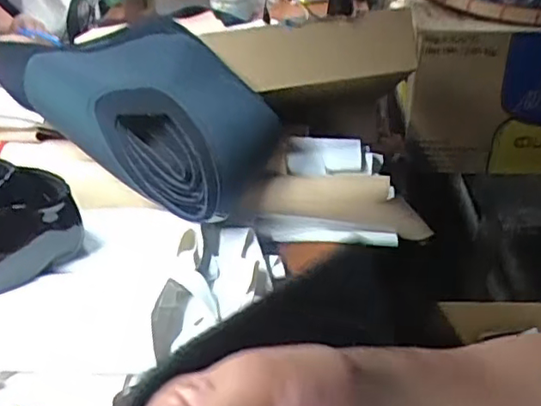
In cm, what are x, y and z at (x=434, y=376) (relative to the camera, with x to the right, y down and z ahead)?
(7.7, 8.1, 27.7)

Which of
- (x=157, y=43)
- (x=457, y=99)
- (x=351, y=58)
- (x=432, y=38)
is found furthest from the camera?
(x=457, y=99)

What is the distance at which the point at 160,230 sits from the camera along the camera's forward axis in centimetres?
53.1

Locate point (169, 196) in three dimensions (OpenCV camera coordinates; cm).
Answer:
(-8.8, -0.6, 53.3)

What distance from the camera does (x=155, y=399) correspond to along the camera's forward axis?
0.743ft

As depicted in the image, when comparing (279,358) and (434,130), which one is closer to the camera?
(279,358)

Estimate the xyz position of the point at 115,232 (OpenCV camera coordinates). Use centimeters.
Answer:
(-13.5, 2.6, 53.6)

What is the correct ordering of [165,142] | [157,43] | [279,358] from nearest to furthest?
[279,358] → [165,142] → [157,43]

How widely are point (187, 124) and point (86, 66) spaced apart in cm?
11.8

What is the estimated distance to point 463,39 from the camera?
0.955 m

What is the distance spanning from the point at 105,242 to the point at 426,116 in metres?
0.779

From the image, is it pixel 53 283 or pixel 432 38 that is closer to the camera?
pixel 53 283

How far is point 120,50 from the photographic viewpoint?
59.5 centimetres

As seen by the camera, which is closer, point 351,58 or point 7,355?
point 7,355

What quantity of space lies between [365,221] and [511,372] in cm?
31.3

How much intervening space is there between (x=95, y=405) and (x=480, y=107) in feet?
3.126

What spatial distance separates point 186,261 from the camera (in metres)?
0.516

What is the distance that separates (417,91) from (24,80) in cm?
66.4

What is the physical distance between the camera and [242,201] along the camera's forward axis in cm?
62.3

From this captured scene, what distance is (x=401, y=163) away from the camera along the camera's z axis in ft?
3.105

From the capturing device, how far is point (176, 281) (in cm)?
49.6

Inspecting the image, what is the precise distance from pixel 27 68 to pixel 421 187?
2.168 ft

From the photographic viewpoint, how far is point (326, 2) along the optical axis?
4.543 feet
